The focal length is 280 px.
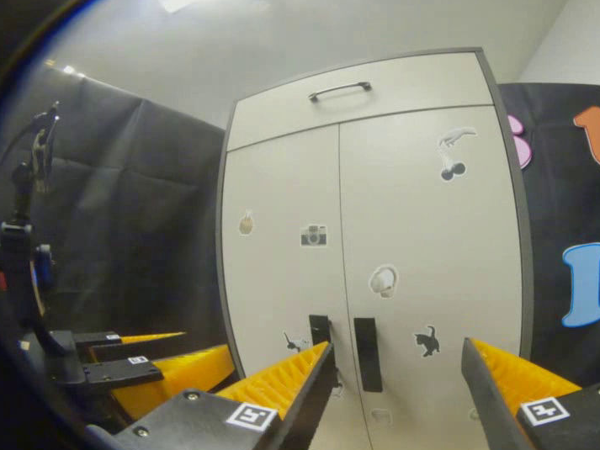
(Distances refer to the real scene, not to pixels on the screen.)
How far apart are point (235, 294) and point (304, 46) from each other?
1495 millimetres

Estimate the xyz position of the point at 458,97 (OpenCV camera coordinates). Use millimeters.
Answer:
(227, -237, 327)

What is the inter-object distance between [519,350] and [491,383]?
0.288 meters

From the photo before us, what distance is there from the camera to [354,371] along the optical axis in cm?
36.2

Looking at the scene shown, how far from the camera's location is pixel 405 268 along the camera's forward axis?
33.7 centimetres

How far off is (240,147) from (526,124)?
84.8 centimetres

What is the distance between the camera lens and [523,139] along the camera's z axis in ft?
1.936

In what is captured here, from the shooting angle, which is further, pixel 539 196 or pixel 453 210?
pixel 539 196

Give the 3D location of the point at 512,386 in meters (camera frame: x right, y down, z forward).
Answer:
(0.080, 0.079, 0.066)

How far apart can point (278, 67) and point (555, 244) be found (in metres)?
1.686

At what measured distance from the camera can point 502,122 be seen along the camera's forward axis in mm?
283

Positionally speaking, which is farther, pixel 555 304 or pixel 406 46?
pixel 406 46

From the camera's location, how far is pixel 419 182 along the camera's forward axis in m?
0.339

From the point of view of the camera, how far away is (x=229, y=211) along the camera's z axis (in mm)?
513

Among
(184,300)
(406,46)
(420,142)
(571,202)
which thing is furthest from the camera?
(406,46)

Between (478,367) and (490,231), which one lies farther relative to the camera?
(490,231)

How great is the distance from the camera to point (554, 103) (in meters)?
0.509

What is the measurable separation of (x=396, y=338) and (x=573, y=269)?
2.074 feet

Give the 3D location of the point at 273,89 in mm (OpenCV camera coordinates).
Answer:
(-83, -323, 520)

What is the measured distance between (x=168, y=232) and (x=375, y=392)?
32.90 inches

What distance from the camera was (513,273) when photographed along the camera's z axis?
0.842ft

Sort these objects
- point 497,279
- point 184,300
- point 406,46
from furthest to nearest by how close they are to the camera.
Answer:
1. point 406,46
2. point 184,300
3. point 497,279

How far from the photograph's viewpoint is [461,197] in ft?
1.003
